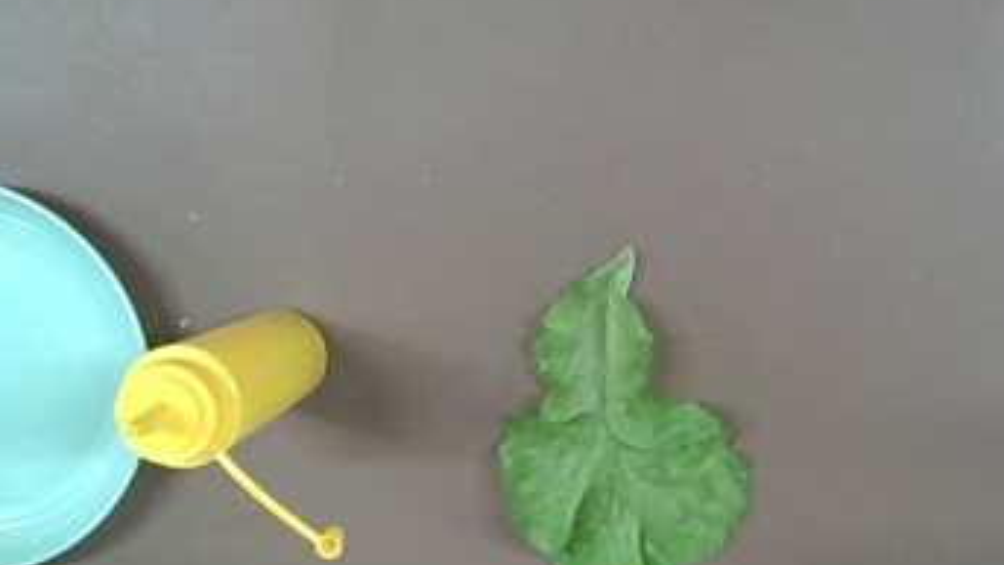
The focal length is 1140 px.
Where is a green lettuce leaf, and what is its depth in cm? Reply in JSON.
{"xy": [624, 475], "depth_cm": 55.9}
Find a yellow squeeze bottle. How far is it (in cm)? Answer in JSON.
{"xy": [209, 387], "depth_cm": 41.8}
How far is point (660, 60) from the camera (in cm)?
54.1
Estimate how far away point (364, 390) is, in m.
0.568
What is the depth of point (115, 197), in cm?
55.6
